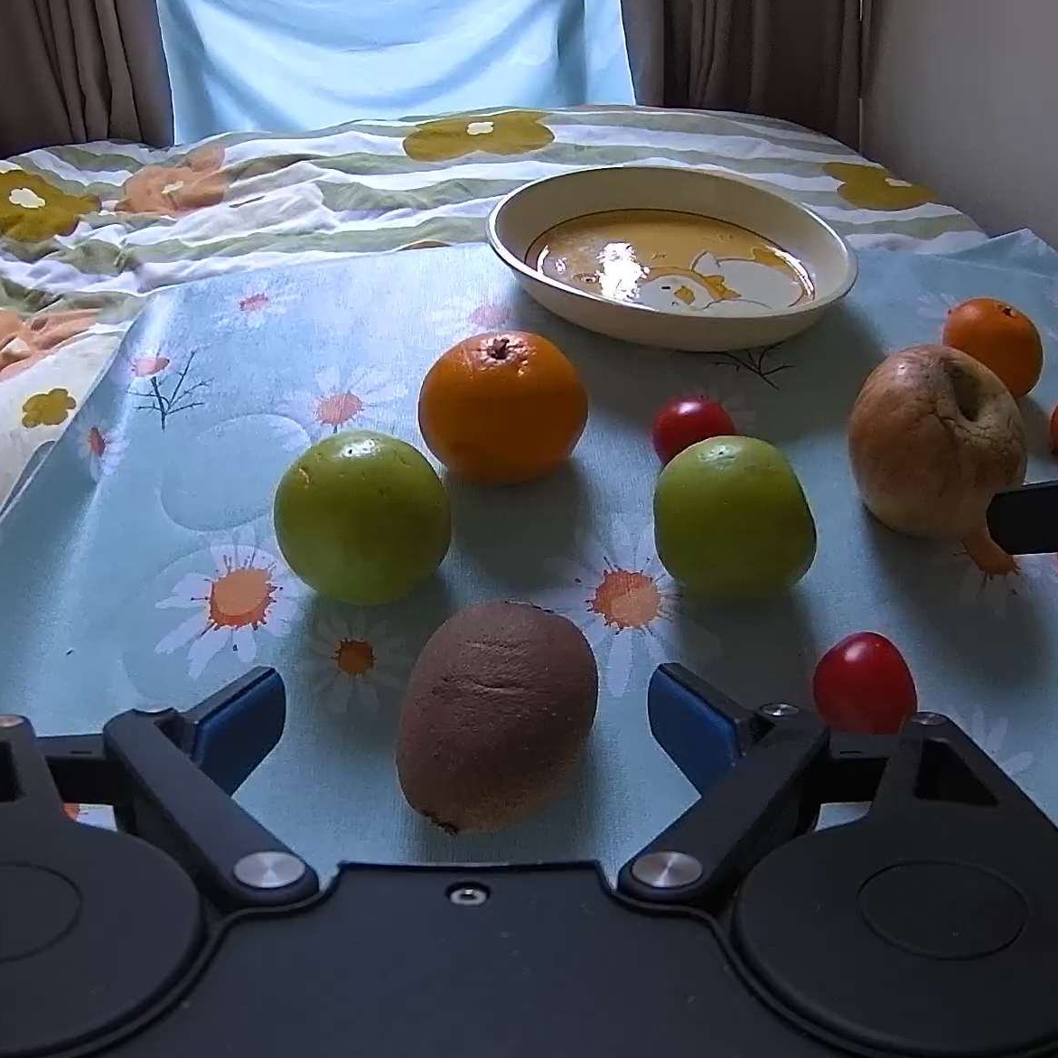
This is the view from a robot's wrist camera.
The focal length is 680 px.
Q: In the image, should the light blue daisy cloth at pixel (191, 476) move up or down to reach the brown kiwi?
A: down
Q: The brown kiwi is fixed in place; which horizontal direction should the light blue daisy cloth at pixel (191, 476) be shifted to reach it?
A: right
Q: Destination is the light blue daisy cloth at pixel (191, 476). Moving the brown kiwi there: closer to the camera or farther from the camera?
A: farther
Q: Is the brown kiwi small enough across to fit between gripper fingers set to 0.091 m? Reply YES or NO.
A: YES
